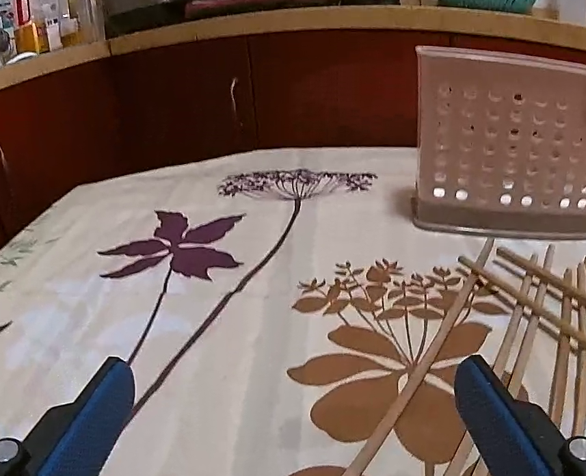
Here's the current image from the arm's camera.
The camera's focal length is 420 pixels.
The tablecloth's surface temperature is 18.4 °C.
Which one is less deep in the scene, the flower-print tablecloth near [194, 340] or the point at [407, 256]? Looks like the flower-print tablecloth near [194, 340].
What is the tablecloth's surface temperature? 18.4 °C
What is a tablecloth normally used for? Covering and protecting a table
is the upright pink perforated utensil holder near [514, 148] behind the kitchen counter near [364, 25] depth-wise No
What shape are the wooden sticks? They are long, thin and straight.
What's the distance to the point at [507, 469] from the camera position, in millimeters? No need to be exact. Around 78 millimeters.
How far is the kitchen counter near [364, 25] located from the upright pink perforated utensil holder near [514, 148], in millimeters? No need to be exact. My estimate is 430 millimeters.
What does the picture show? A table with a plant-print cloth holds a pinkish container with holes and several thin wooden sticks, with blue-and-black gripper fingers in the foreground.
